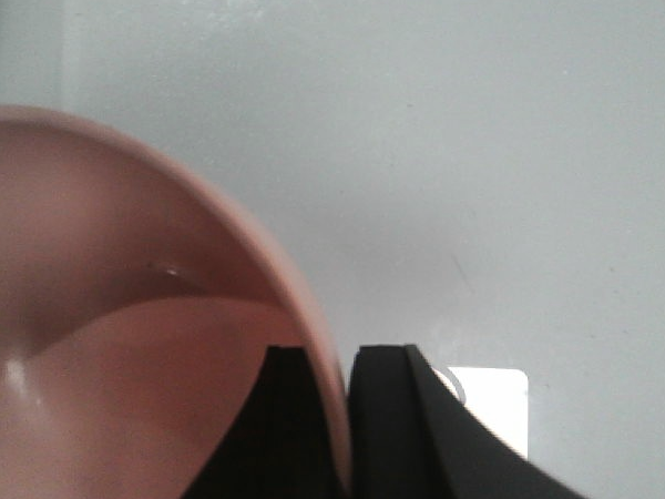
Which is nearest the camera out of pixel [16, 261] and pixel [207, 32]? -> pixel [16, 261]
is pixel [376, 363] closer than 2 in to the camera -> no
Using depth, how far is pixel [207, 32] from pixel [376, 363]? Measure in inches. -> 7.6 in
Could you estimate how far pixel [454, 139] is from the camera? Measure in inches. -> 9.4 in
